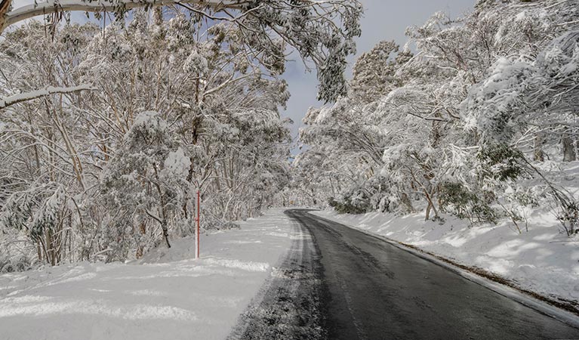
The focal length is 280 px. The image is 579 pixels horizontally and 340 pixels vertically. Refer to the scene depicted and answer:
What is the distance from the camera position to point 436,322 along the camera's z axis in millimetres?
3416

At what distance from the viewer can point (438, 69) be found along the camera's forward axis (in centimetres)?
1237

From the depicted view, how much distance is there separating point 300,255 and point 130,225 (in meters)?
5.35

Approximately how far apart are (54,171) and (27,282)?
19.7 ft

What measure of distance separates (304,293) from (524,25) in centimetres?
857

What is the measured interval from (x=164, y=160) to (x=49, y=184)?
2.85 meters

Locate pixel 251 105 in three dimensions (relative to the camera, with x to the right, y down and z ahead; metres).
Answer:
(-2.24, -3.83, 16.78)

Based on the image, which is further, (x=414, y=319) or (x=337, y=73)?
(x=337, y=73)

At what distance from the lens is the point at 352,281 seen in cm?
523

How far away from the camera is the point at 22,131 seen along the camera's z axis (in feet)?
24.0

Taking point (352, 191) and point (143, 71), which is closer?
point (143, 71)

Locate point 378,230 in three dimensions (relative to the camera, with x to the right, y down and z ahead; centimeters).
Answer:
(517, 353, 1642)

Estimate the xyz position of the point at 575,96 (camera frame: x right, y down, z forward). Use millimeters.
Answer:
(4950, -1273, 4895)

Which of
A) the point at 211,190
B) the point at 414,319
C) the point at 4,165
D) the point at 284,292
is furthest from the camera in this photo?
the point at 211,190

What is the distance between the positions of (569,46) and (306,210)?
173ft

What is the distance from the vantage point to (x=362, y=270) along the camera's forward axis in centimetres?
609

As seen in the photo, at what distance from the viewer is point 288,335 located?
2996 millimetres

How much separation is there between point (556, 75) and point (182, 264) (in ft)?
24.5

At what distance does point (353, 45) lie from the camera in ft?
22.9

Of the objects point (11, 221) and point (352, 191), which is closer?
point (11, 221)

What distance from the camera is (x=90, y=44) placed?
34.3 feet

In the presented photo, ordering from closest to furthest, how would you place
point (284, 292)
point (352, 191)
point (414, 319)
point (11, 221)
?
point (414, 319) → point (284, 292) → point (11, 221) → point (352, 191)

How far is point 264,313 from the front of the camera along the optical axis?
3611 mm
